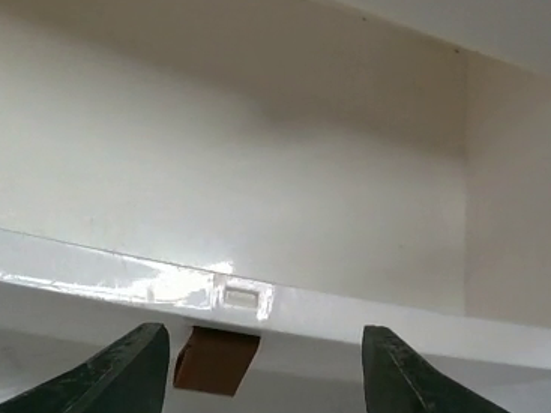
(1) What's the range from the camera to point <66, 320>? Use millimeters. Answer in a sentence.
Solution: The z-distance from the camera to point <66, 320> is 181 mm.
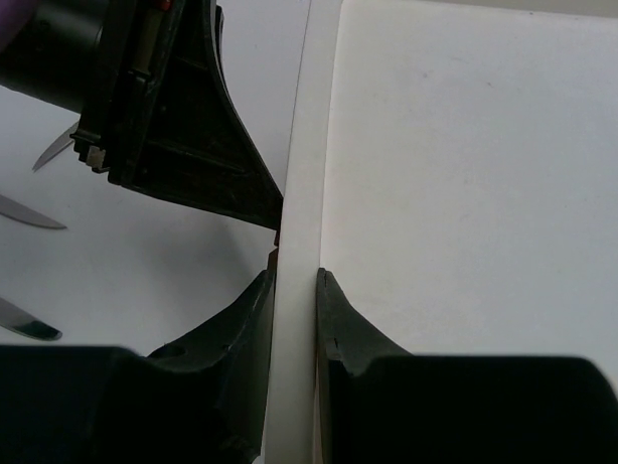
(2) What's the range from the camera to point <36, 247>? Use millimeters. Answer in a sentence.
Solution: The z-distance from the camera to point <36, 247> is 401 mm.
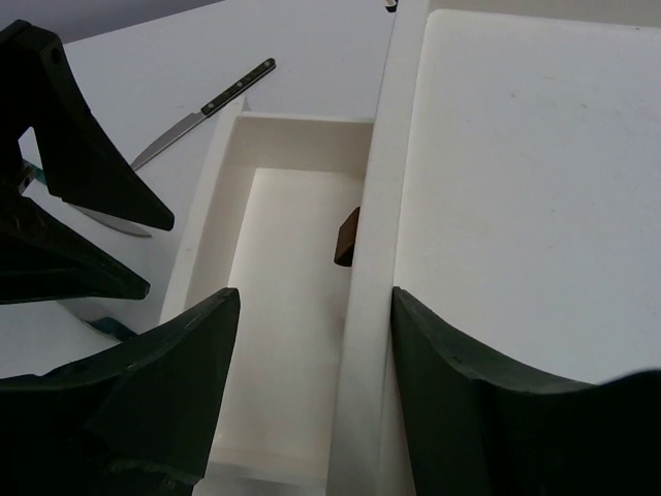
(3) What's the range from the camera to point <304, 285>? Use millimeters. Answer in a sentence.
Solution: The z-distance from the camera to point <304, 285> is 318 mm.
